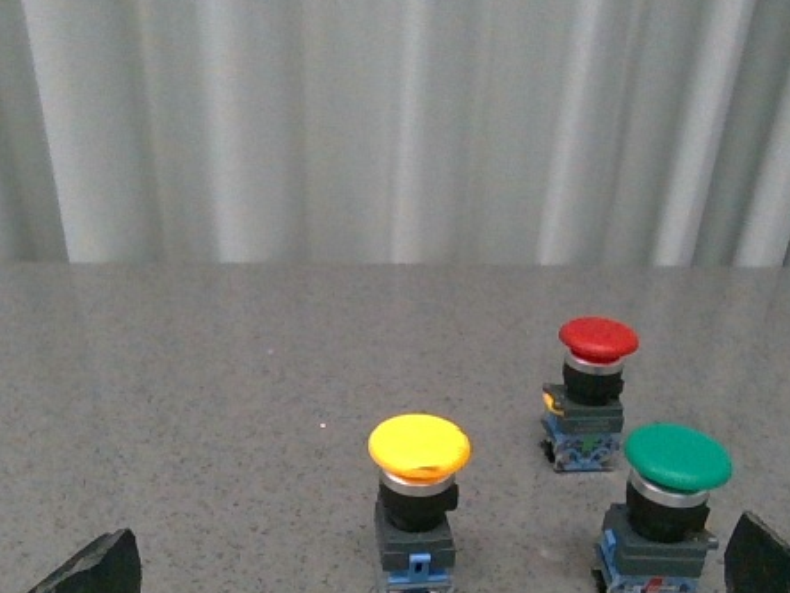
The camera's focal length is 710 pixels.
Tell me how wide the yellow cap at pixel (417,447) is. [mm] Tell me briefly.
The real-world width of the yellow cap at pixel (417,447) is close to 38 mm.
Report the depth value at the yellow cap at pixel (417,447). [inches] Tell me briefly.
Looking through the camera, the yellow cap at pixel (417,447) is about 10.6 in away.
